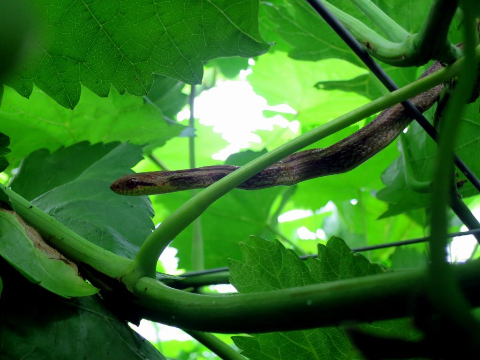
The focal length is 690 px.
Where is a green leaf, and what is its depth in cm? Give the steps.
Position in the image: (88, 193)
Edge pixels: (28, 156), (150, 231)
Apparent span = sqrt((150 - 28)^2 + (231 - 156)^2) = 143 px
Actual span ≈ 8.5 cm
Depth = focal length * actual span / apparent span = 690 * 8.5 / 143 = 41.0 cm
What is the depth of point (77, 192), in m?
0.402
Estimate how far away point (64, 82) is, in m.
0.364
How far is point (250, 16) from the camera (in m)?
0.363
